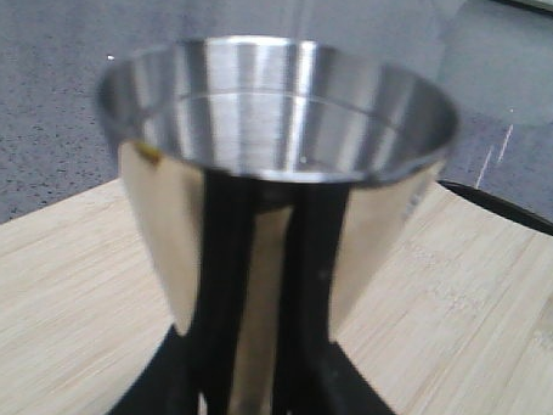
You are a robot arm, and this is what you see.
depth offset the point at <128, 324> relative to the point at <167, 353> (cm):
9.9
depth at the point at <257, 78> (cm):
10.6
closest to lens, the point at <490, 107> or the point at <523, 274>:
point at <523, 274>
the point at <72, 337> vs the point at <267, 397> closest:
point at <267, 397>
